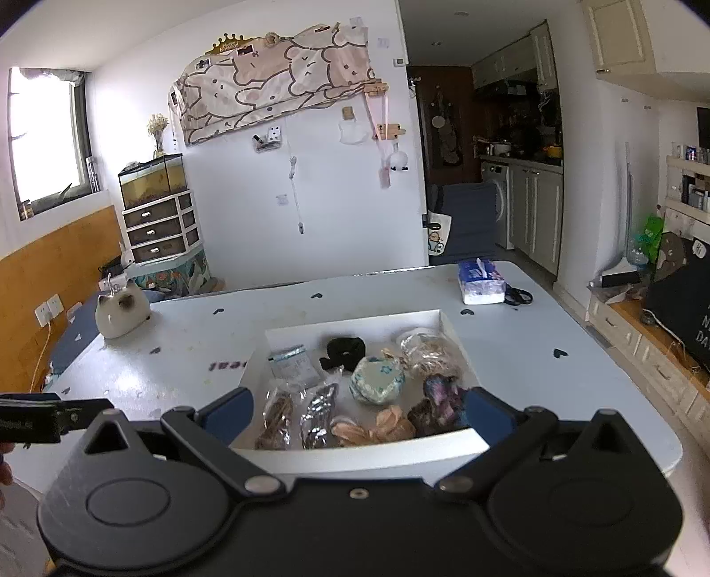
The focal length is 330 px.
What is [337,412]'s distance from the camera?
439 millimetres

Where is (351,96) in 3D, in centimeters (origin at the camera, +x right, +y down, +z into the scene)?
(-4.9, -96.6, 129.1)

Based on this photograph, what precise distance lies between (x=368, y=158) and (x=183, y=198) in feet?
2.999

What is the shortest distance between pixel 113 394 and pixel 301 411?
1.375 feet

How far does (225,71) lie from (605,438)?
69.63 inches

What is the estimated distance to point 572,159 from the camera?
1.618 meters

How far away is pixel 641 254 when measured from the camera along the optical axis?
139.8 cm

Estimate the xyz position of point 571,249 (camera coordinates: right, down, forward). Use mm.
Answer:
(1389, -391, 1850)

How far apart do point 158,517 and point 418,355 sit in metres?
0.445

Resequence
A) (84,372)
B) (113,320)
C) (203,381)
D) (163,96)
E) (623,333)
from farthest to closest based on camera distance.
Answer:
(623,333) → (163,96) → (113,320) → (84,372) → (203,381)

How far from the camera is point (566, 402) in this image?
1.265ft

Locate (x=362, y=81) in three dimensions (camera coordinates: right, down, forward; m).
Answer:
(0.002, -1.007, 1.219)

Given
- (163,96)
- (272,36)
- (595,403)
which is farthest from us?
(163,96)

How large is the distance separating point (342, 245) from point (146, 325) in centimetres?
106.6

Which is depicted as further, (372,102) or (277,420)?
(372,102)

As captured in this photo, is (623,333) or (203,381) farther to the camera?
(623,333)

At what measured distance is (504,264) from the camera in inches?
32.60

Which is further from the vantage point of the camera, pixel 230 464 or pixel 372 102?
pixel 372 102

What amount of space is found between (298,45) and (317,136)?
1.568 feet

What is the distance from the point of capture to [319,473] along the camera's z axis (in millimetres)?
350

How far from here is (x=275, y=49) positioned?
1149mm

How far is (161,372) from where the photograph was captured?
568 millimetres

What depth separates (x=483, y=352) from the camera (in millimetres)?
523
